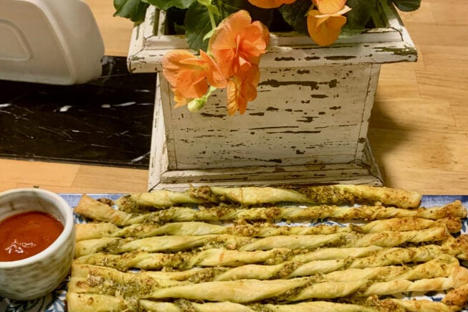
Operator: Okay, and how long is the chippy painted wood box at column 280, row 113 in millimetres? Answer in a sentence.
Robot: The estimated length of the chippy painted wood box at column 280, row 113 is 186 millimeters.
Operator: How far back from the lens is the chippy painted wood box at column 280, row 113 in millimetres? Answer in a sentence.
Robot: Seen from the camera, the chippy painted wood box at column 280, row 113 lies at a depth of 509 millimeters.
